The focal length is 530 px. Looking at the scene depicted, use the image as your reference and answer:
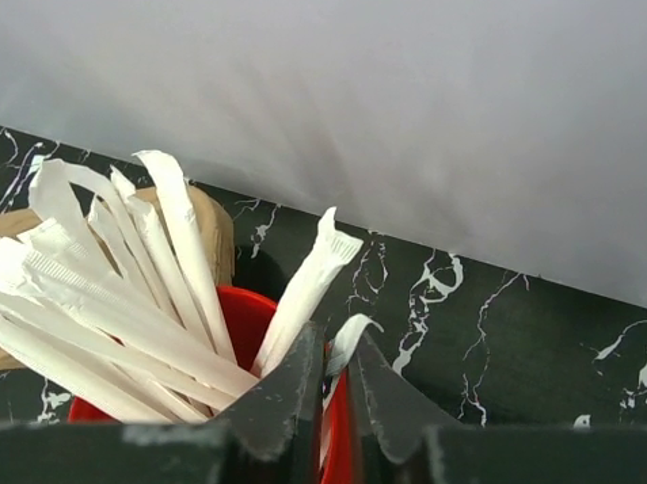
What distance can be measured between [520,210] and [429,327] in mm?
103

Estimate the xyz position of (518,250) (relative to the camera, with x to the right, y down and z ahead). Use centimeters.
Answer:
(11.1, 0.5, 29.8)

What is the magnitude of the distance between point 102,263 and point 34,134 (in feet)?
1.327

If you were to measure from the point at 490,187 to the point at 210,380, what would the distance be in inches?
5.95

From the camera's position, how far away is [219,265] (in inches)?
12.30

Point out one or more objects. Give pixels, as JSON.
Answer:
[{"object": "stirrer", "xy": [343, 334]}]

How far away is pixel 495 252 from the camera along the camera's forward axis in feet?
1.030

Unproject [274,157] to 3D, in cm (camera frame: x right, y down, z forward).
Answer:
(-2.9, -5.0, 32.0)

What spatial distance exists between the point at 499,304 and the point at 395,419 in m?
0.260

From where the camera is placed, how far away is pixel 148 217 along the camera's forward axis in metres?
0.173

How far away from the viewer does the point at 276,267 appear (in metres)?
0.375

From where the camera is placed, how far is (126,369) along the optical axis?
19.2 cm

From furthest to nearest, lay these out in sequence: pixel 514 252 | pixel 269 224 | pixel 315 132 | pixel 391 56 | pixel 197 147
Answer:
pixel 269 224 > pixel 197 147 > pixel 514 252 > pixel 315 132 > pixel 391 56

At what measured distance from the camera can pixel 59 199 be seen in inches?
6.37

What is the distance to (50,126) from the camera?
45.3 cm

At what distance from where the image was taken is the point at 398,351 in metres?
0.327

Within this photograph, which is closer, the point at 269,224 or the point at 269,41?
the point at 269,41

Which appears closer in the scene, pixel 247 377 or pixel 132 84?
pixel 247 377
